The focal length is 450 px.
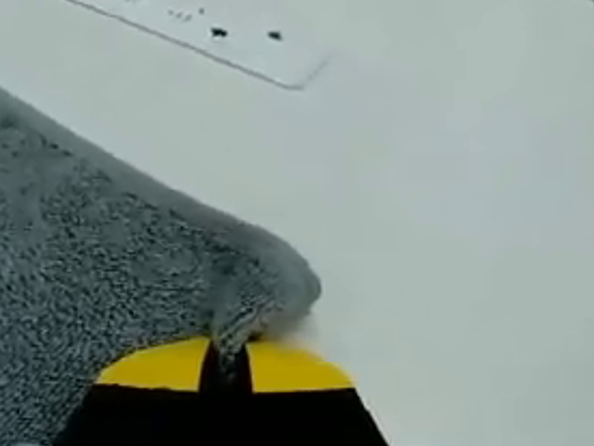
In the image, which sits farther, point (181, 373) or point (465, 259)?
point (465, 259)

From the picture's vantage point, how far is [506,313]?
164 mm

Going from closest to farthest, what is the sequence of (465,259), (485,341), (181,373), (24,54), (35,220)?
(181,373), (35,220), (485,341), (465,259), (24,54)

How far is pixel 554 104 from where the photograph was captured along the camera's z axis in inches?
11.28

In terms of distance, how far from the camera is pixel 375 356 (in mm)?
143

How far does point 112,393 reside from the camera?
3.26 inches

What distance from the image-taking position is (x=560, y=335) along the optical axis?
0.162 meters

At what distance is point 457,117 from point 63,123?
204 mm

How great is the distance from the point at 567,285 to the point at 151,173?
0.186 m

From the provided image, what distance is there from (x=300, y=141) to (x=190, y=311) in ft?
0.333

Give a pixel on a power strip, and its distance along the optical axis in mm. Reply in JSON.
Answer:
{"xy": [156, 18], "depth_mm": 245}

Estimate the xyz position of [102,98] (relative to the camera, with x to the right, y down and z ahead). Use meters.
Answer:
(-0.089, -0.056, 0.190)

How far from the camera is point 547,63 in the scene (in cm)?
33.6

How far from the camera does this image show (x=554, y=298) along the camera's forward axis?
6.84 inches

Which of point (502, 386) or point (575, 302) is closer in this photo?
point (502, 386)

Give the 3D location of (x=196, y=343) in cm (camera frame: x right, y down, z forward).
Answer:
(-2.3, 3.0, 10.7)

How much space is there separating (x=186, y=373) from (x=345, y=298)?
0.239 ft

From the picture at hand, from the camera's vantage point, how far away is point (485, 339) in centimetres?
15.5
